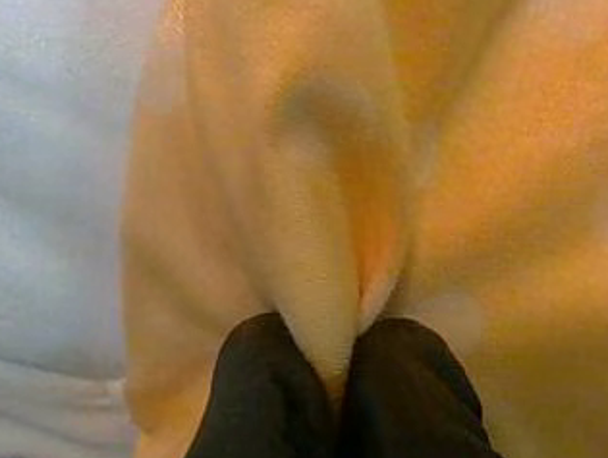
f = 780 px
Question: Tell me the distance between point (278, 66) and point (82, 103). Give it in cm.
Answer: 4 centimeters

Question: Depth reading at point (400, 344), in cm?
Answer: 8 centimeters

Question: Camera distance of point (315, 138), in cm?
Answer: 8 centimeters

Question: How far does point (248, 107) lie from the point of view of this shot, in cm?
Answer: 8 centimeters

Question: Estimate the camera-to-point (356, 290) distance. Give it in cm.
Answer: 8 centimeters

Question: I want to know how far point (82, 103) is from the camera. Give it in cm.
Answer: 11 centimeters

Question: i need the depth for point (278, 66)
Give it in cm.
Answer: 7 centimeters

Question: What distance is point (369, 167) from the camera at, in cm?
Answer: 8 centimeters

